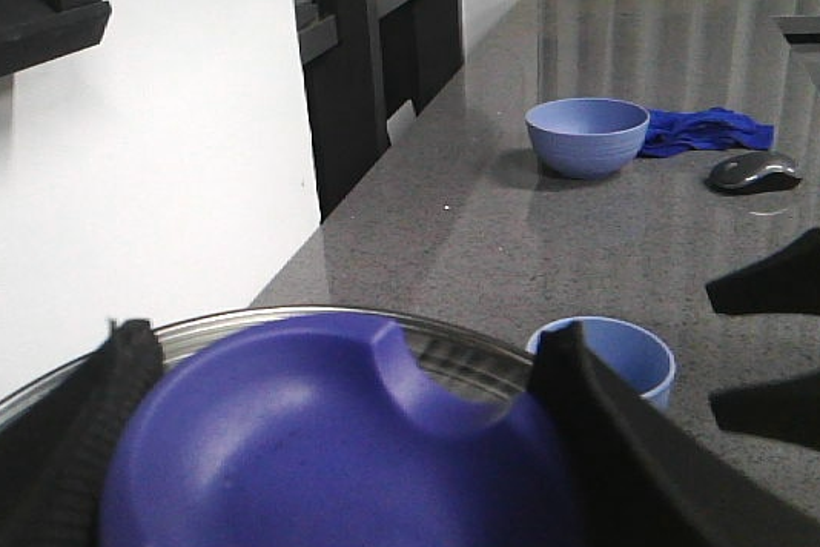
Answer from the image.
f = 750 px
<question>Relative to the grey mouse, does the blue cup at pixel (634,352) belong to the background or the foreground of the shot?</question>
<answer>The foreground</answer>
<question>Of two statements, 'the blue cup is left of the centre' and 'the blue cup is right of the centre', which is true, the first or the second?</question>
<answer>The second</answer>
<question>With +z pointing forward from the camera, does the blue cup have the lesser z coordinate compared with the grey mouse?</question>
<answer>Yes</answer>
